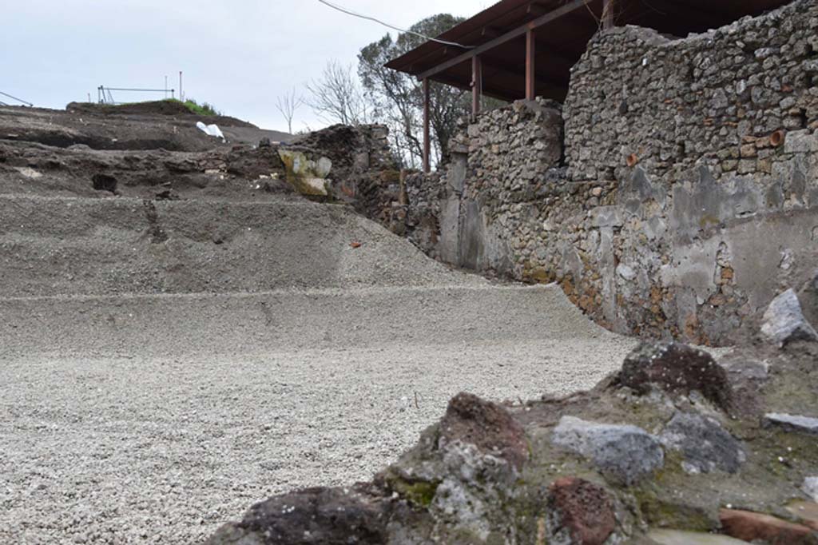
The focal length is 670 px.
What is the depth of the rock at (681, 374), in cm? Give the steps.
Edge pixels: (618, 370), (729, 392)
Physical size ~ 35.5 cm
Size in the image = sqrt((729 - 618)**2 + (392 - 370)**2) = 113 px
Depth = focal length * physical size / size in the image = 670 * 35.5 / 113 = 210.5 cm
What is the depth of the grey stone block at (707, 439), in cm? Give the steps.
Edge pixels: (662, 443), (739, 443)
Physical size ~ 21.7 cm
Size in the image = 739 - 662 = 77 px
Depth = focal length * physical size / size in the image = 670 * 21.7 / 77 = 188.8 cm
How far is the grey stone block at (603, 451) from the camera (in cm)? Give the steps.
Edge pixels: (563, 416), (653, 473)
Physical size ~ 28.1 cm
Size in the image = sqrt((653 - 563)**2 + (473 - 416)**2) = 107 px
Depth = focal length * physical size / size in the image = 670 * 28.1 / 107 = 176.0 cm
